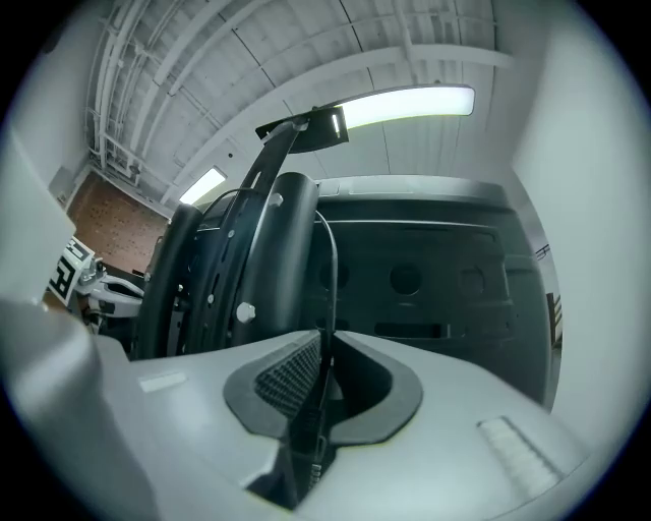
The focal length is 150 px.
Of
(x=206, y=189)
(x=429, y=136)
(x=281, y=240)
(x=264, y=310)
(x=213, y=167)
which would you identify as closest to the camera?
(x=264, y=310)

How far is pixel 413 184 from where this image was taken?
297mm

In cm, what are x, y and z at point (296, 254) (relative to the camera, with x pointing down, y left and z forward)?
(-0.2, 2.6, 12.4)

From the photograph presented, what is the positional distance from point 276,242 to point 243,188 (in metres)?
0.176

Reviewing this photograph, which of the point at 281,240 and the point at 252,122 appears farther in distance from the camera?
the point at 252,122

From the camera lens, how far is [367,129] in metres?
1.104

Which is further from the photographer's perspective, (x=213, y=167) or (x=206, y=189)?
(x=206, y=189)

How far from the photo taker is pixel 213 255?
189mm

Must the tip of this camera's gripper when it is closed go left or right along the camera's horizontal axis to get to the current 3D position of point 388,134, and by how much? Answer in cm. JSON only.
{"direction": "right", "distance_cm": 54.5}

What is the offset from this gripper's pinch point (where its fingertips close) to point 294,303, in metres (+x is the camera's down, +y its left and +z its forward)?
(-0.017, 0.020, 0.009)

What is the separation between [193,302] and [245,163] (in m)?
1.950

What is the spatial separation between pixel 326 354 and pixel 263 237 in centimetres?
10.4

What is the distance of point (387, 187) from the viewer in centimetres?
30.5

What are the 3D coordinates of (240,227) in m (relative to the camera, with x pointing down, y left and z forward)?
(-0.042, 0.123, 0.195)

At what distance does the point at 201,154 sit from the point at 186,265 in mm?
1864

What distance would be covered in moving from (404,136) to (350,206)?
4.719 ft

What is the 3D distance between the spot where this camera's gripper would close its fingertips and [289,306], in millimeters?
28

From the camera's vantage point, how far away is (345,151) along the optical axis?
133.9 centimetres

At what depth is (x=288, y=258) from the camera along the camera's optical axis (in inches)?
4.66

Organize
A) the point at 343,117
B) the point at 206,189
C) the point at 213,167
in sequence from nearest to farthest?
the point at 343,117 < the point at 213,167 < the point at 206,189

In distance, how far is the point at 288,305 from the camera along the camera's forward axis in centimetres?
11.0

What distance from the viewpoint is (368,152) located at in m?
1.312

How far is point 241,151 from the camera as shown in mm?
1355

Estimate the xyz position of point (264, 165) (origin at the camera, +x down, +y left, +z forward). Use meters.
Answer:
(-0.168, 0.116, 0.242)

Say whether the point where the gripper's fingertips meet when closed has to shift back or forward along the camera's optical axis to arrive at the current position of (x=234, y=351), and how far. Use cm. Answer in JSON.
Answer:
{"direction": "back", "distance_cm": 4.0}

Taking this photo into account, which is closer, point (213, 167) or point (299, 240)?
point (299, 240)

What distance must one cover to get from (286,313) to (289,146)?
1.009ft
